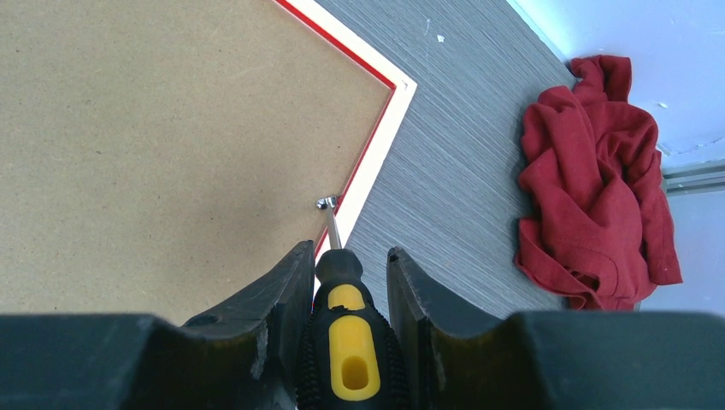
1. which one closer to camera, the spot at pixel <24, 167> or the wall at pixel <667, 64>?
The spot at pixel <24, 167>
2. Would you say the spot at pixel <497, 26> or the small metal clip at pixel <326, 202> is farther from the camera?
The spot at pixel <497, 26>
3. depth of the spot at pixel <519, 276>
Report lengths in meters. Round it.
0.36 m
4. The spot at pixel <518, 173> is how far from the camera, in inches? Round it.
15 in
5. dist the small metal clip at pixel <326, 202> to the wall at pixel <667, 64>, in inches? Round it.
16 in
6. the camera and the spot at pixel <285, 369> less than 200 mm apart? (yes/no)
Yes
